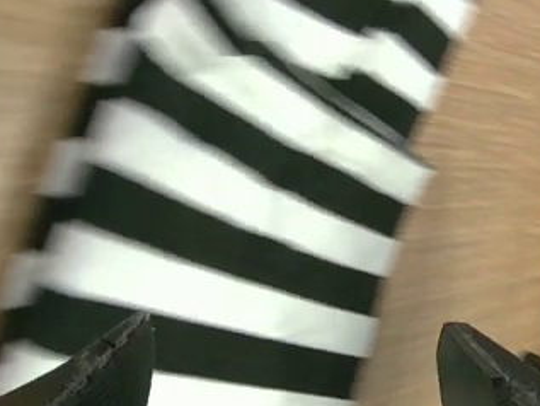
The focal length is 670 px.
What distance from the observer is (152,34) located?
0.219 meters

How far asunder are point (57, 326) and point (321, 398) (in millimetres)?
127

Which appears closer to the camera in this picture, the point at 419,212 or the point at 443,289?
the point at 419,212

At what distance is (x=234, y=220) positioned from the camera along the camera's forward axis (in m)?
0.246

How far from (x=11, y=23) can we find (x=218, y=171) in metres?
0.079

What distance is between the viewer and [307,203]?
0.889 feet

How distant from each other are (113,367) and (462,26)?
0.270 m

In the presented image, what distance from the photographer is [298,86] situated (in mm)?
260

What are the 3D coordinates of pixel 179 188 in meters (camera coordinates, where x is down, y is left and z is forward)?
(-0.005, 0.030, 0.228)

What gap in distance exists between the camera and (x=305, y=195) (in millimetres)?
269

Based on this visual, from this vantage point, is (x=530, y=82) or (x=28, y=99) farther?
(x=530, y=82)

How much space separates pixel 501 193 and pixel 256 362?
22.5 centimetres

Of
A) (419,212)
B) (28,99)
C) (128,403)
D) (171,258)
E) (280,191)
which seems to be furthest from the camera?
(419,212)

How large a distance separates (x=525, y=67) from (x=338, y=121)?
0.188m

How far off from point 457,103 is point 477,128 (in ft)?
0.090

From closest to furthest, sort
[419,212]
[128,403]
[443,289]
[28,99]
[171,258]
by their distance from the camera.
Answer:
[128,403]
[28,99]
[171,258]
[419,212]
[443,289]

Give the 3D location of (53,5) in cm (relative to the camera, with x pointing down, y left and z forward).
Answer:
(-5.9, 6.5, 21.0)

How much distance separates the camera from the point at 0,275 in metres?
0.213

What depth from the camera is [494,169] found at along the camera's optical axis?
1.317 ft

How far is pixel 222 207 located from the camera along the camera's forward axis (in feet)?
0.793

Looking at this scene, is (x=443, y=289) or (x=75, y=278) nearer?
(x=75, y=278)

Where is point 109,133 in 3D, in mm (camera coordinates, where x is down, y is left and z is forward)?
(-21, 49, 212)

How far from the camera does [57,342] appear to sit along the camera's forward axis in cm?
20.6
